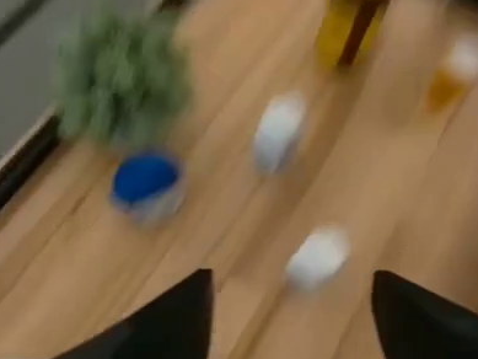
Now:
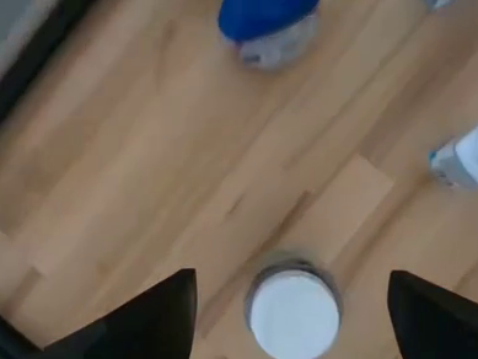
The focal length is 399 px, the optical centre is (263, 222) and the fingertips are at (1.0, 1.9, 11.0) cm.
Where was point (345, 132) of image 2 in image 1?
[220, 261]
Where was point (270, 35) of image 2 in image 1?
[156, 194]
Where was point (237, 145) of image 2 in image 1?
[136, 281]
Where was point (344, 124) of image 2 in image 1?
[218, 256]
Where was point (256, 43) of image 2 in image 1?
[145, 200]
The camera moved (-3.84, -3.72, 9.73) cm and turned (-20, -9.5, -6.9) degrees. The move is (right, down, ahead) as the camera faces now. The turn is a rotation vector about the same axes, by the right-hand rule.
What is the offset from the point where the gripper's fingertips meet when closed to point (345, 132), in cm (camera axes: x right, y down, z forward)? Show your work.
Match in image 1: (220, 261)
Lens distortion: small
With the camera's turn undone = (220, 261) rotated by (20, 9.5, 6.9) degrees = (291, 118)
Parallax in x = 291 - 345 = -54 px
Pixels from centre = 291 - 263 = 28 px
Depth = (focal length × move right - pixels from centre × move ahead) / parallax = (399 × (-3.84) - 28 × 9.73) / (-54) = (-1532.16 - 272.44) / (-54) = -1804.6 / (-54) = 33.4 cm
Right of the camera = (x - centre x) × depth / focal length = (345 - 263) × 33.4 / 399 = 6.9 cm
Down from the camera = (y - centre y) × depth / focal length = (132 - 222) × 33.4 / 399 = -7.5 cm
From the fingertips = (right, down, depth) - fingertips = (6.9, -7.5, 33.4) - (1.0, 1.9, 11.0) = (5.9, -9.4, 22.4) cm
Between the fingers? no
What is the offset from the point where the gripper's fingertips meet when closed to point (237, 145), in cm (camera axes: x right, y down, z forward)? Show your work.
Match in image 1: (136, 281)
Lens distortion: small
With the camera's turn undone = (136, 281) rotated by (20, 9.5, 6.9) degrees = (207, 129)
Parallax in x = 207 - 237 = -30 px
Pixels from centre = 207 - 263 = -56 px
Depth = (focal length × move right - pixels from centre × move ahead) / parallax = (399 × (-3.84) - (-56) × 9.73) / (-30) = (-1532.16 - (-544.88)) / (-30) = -987.28 / (-30) = 32.9 cm
Right of the camera = (x - centre x) × depth / focal length = (237 - 263) × 32.9 / 399 = -2.1 cm
Down from the camera = (y - centre y) × depth / focal length = (145 - 222) × 32.9 / 399 = -6.3 cm
From the fingertips = (right, down, depth) - fingertips = (-2.1, -6.3, 32.9) - (1.0, 1.9, 11.0) = (-3.1, -8.2, 21.9) cm
Between the fingers? no
